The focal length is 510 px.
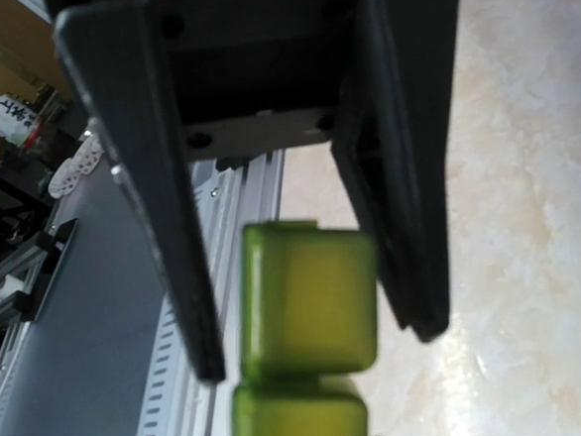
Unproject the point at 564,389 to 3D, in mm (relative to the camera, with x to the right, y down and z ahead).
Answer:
(115, 73, 192)

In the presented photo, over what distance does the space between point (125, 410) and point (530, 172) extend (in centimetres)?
35.7

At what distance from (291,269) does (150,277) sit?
0.422 metres

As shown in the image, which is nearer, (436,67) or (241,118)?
(436,67)

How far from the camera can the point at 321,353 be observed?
8.5 cm

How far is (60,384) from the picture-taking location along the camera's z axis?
50.9 cm

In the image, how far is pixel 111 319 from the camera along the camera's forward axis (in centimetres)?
49.8

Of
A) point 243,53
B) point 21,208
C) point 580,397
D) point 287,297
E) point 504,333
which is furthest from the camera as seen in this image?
point 21,208

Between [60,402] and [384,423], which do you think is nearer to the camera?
[384,423]

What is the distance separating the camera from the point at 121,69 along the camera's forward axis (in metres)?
0.092

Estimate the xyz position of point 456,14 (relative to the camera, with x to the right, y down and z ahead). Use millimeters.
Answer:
(36, -44, 103)

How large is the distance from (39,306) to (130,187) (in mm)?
676

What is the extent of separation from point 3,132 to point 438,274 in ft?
3.092

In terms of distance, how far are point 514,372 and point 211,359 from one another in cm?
17.2

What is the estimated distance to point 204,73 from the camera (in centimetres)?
12.5

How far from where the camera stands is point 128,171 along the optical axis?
91 mm

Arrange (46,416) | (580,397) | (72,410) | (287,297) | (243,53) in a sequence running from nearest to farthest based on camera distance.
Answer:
(287,297) → (243,53) → (580,397) → (72,410) → (46,416)

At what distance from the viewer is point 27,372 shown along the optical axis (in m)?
0.598

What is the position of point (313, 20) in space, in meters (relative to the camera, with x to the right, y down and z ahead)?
(0.005, -0.046, 0.112)

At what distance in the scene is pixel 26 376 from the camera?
1.943 feet

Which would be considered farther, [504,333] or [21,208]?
[21,208]

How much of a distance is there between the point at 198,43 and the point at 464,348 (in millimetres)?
193

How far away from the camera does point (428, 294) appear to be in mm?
97
